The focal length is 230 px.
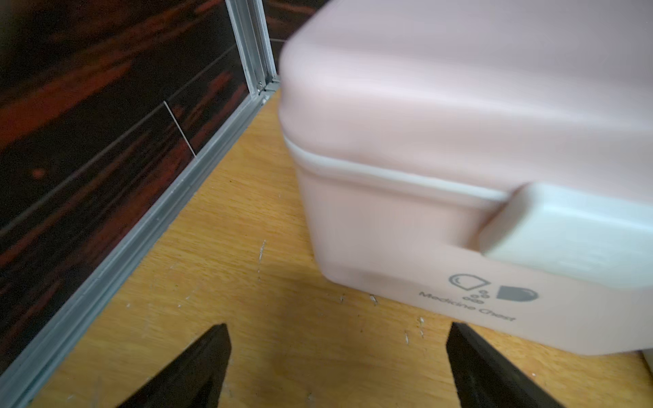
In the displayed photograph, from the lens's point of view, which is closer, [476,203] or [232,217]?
[476,203]

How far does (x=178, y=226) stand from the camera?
0.225 m

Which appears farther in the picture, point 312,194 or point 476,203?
point 312,194

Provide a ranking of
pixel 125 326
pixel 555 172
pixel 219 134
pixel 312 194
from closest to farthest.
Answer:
1. pixel 555 172
2. pixel 312 194
3. pixel 125 326
4. pixel 219 134

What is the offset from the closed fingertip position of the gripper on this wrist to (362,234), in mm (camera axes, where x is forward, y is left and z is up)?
(17, -14, 38)

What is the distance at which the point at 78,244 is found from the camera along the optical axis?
23.1 centimetres

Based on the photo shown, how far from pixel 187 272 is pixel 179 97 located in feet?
0.779

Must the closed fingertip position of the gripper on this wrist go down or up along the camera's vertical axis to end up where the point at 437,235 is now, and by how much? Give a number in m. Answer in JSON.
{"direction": "up", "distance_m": 0.039}

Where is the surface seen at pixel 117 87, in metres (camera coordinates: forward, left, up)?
(0.240, 0.228, 0.117)

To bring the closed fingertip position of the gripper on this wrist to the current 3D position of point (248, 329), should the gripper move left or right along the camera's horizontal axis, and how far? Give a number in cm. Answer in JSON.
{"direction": "left", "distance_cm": 6.3}

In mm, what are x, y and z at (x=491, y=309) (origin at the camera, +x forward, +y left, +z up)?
(134, -92, -56)

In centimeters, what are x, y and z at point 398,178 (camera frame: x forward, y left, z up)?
(7.8, -2.2, 0.9)

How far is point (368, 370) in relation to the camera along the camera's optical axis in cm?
15.3

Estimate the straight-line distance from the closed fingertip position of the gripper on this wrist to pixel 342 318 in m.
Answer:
0.082

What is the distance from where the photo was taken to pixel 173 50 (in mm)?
290

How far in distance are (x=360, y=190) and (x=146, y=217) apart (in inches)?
12.50

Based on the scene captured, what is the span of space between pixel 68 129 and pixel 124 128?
46 mm

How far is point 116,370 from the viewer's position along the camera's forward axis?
0.510 ft

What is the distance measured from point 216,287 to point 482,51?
0.213 m

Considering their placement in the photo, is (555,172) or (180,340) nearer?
(555,172)

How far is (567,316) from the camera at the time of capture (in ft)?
0.380

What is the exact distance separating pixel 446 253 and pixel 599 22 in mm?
96

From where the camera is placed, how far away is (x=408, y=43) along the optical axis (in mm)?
73

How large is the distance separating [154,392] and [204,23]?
0.412 meters

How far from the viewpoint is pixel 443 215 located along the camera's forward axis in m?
0.086

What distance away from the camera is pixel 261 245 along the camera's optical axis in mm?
210

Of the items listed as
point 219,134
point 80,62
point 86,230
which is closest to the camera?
point 80,62
